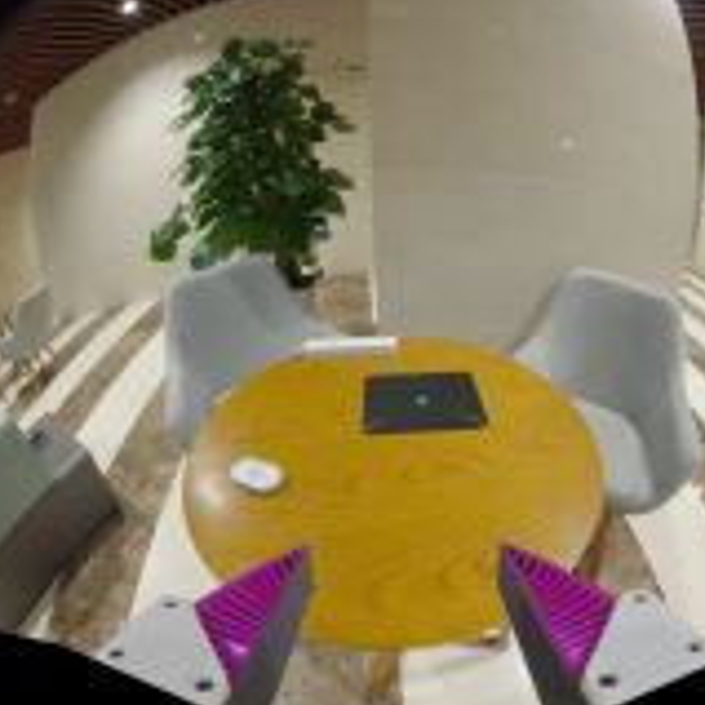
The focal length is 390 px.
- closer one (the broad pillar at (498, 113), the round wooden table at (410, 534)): The round wooden table
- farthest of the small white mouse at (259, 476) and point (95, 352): Point (95, 352)
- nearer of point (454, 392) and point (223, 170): Point (454, 392)
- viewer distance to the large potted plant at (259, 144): 1.50m
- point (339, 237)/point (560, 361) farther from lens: Point (339, 237)
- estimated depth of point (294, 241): 1.74m
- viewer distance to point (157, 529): 1.47m
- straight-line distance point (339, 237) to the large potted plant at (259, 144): 2.34m
